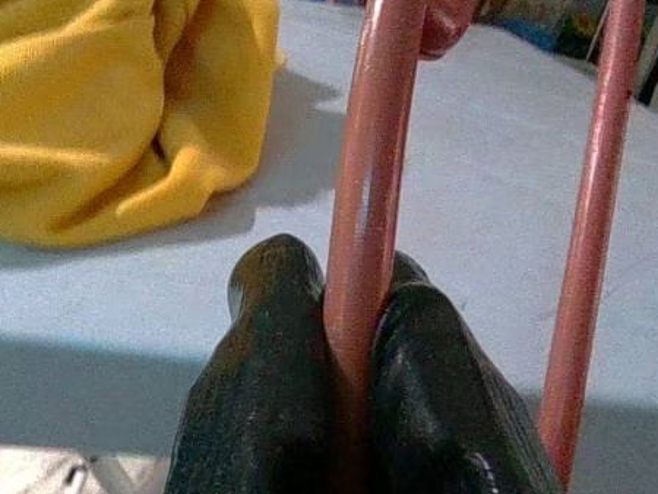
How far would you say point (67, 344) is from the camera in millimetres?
129

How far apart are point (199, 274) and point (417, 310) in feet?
0.321

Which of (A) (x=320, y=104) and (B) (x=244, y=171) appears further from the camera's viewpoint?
(A) (x=320, y=104)

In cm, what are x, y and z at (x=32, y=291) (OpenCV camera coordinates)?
(-7.2, 1.1, 14.0)

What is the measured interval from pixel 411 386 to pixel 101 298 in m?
0.103

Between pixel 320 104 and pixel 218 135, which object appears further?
pixel 320 104

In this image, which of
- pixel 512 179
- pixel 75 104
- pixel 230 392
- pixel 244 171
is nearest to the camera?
pixel 230 392

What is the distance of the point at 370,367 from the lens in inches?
2.81

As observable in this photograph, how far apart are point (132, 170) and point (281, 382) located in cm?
13.1

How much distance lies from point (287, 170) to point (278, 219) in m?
0.041

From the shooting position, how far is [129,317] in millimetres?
139

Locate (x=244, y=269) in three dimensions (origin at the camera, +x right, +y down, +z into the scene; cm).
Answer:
(-1.3, 0.3, 8.8)

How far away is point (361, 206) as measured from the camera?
0.075m

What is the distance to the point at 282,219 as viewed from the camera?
7.51 inches

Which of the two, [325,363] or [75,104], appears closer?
[325,363]

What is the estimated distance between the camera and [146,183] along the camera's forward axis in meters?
0.174

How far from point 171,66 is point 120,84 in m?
0.031

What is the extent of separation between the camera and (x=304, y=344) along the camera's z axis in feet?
0.218

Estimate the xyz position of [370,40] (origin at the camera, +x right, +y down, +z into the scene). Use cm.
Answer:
(0.5, -2.7, 7.8)

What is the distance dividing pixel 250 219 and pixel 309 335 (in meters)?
0.122

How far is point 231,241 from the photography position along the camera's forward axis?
17.4 centimetres

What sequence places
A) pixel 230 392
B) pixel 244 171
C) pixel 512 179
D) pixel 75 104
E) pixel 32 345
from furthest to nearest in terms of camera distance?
pixel 512 179
pixel 244 171
pixel 75 104
pixel 32 345
pixel 230 392

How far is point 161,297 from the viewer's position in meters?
0.147
